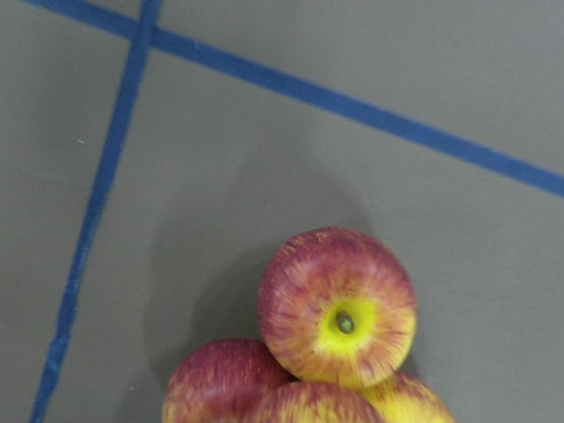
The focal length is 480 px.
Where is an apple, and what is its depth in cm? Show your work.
Position in the image: (337, 301)
Endpoints: (257, 293), (415, 319)
Size in pixels = √((415 − 257)² + (319 − 293)²) = 160 px
True size ≈ 6.6 cm
Distance from the camera = focal length × true size / size in pixels = 480 × 6.6 / 160 = 19.8 cm
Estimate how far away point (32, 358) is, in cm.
25.8
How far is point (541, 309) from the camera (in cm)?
25.6
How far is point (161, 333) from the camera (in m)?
0.257
